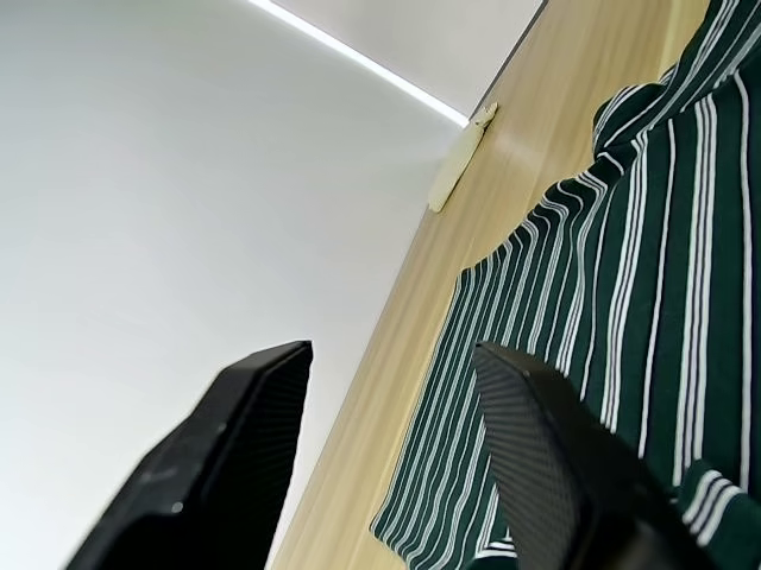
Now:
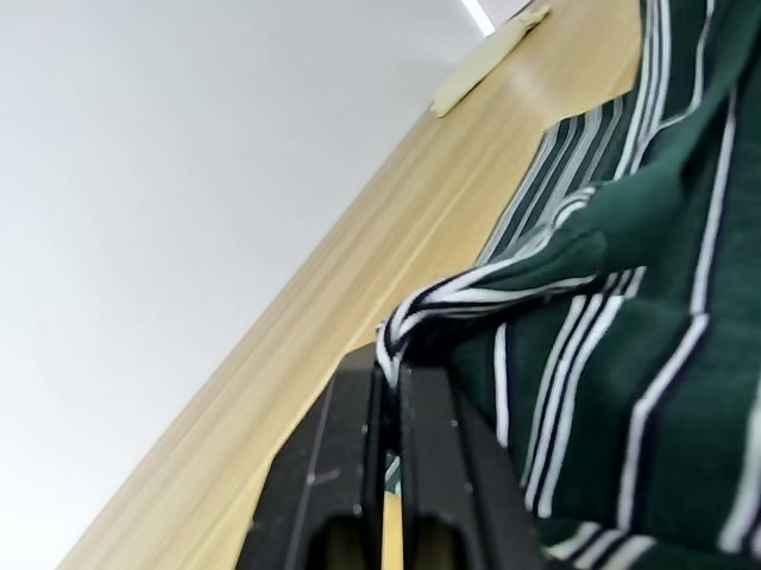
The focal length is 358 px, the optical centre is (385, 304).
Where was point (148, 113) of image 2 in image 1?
[214, 286]
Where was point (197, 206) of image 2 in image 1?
[261, 341]
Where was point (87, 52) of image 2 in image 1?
[166, 259]
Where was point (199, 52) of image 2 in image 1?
[240, 231]
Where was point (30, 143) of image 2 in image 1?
[140, 333]
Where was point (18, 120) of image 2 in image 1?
[129, 320]
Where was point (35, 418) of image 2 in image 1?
hidden
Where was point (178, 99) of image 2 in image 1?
[233, 268]
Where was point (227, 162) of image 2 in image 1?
[276, 301]
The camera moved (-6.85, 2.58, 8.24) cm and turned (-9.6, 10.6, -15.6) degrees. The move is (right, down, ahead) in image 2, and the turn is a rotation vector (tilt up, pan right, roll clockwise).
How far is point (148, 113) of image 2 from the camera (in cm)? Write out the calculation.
Match in image 1: (214, 286)
Lens distortion: small
Without the rotation = (214, 286) rotated by (9.6, -10.6, 15.6) degrees = (138, 157)
Shift in y = 157 - 113 = 44 px
Pixels from centre = 157 - 304 = -147 px
Depth = (focal length * move down - pixels from centre * move ahead) / shift = (358 * 2.58 - (-147) * 8.24) / 44 = (923.64 - (-1211.28)) / 44 = 2134.92 / 44 = 48.5 cm
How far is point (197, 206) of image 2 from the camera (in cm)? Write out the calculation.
Match in image 1: (261, 341)
Lens distortion: small
Without the rotation = (261, 341) rotated by (9.6, -10.6, 15.6) degrees = (183, 234)
Shift in y = 234 - 206 = 28 px
Pixels from centre = 234 - 304 = -70 px
Depth = (focal length * move down - pixels from centre * move ahead) / shift = (358 * 2.58 - (-70) * 8.24) / 28 = (923.64 - (-576.8)) / 28 = 1500.44 / 28 = 53.6 cm
